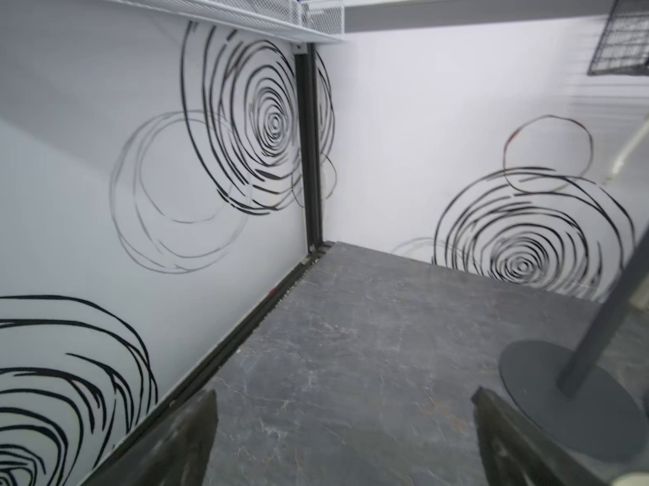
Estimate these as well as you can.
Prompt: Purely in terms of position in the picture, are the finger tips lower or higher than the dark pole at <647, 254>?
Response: Lower.

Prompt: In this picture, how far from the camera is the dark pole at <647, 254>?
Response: 0.23 m.

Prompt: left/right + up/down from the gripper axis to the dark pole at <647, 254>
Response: Right 0.26 m, down 0.02 m.

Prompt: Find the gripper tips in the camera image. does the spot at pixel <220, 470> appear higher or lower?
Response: Lower.

